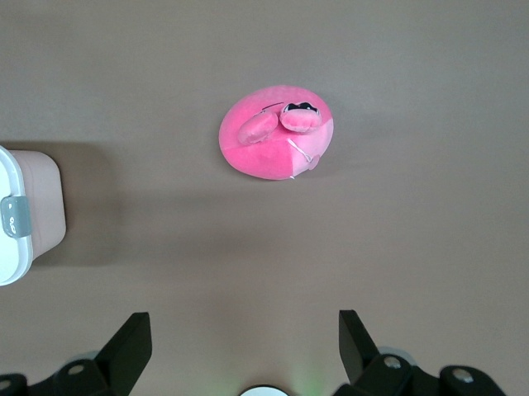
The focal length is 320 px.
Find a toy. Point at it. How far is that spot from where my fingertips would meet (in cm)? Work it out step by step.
Where the fingertips would meet: pixel (245, 315), depth: about 16.4 cm
Toy: pixel (277, 133), depth: about 44.8 cm
Forward = object depth - fingertip depth = 44.8 - 16.4 = 28.4 cm
Right of the fingertips: about 2.6 cm
Down from the fingertips: about -15.2 cm
Straight-line distance = sqrt(forward^2 + right^2 + down^2) = sqrt(28.4^2 + 2.6^2 + (-15.2)^2) = 32.3 cm
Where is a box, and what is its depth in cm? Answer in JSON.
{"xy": [25, 214], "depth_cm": 48.5}
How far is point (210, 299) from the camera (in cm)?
66.8
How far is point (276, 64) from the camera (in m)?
0.574
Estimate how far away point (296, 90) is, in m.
0.501
